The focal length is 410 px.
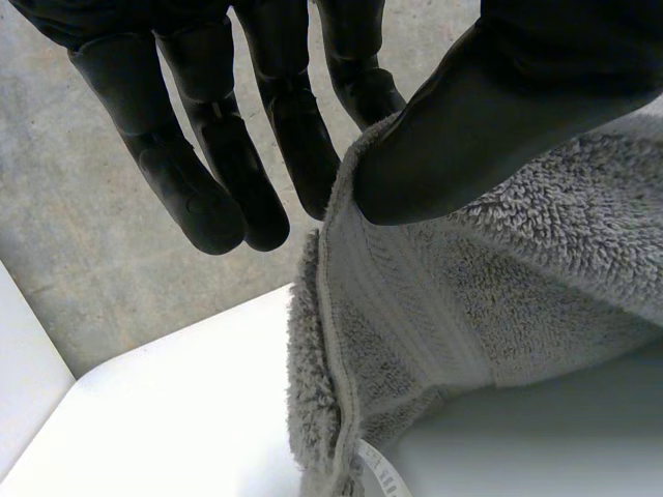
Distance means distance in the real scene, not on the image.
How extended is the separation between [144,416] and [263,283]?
273 millimetres

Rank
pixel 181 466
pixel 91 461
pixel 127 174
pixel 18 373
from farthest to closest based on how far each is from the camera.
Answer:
pixel 127 174 > pixel 18 373 > pixel 91 461 > pixel 181 466

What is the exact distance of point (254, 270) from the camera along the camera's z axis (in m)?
0.641

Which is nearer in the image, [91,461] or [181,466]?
[181,466]

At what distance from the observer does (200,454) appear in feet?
1.081

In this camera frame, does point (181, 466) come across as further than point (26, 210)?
No

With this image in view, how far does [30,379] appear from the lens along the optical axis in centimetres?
50.6

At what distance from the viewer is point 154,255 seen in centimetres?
60.2

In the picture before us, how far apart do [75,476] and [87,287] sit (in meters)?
0.300

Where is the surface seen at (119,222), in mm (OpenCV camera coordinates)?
(-306, -43, 581)

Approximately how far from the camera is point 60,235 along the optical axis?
568 millimetres

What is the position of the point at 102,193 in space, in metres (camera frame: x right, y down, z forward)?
(-0.324, -0.083, 0.568)

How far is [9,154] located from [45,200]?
0.226 feet

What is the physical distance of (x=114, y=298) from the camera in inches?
23.71

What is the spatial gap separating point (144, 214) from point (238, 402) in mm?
339

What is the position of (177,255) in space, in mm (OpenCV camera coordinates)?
(-232, 5, 609)

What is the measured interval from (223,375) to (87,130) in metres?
0.382

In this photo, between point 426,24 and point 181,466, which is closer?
point 181,466

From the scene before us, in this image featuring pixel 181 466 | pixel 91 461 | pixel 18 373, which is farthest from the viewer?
pixel 18 373

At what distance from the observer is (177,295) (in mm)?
622

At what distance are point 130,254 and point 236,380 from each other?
29.3 cm

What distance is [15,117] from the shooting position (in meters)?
0.525

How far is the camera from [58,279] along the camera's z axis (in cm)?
57.9
